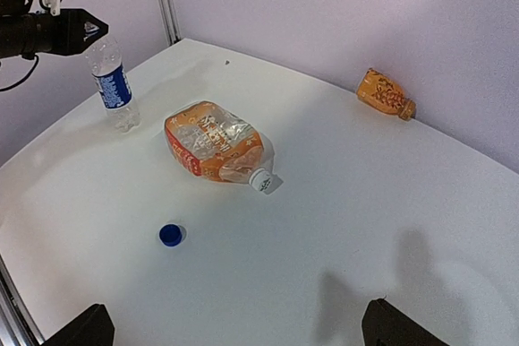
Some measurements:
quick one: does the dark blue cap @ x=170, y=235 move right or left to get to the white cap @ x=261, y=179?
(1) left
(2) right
(2) right

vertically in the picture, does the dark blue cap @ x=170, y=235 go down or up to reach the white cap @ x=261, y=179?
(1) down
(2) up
(2) up

